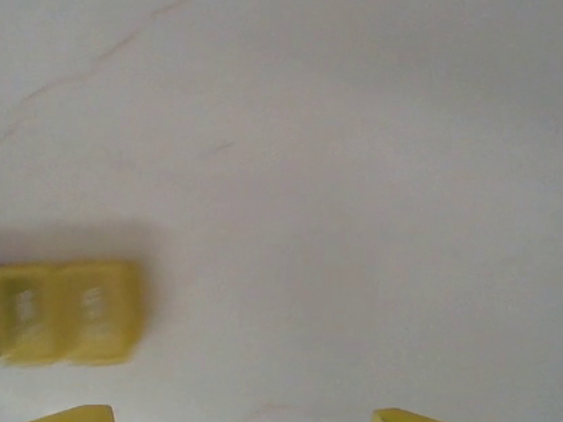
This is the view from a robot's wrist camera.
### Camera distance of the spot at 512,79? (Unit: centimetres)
Close to 20.9 cm.

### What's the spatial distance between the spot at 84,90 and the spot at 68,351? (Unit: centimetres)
~10.9 cm

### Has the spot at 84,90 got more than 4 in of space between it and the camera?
Yep

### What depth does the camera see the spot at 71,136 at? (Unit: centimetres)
It's about 22.0 cm away.

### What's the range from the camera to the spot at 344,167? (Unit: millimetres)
Roughly 214 mm.

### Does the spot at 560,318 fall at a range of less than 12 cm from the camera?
Nope

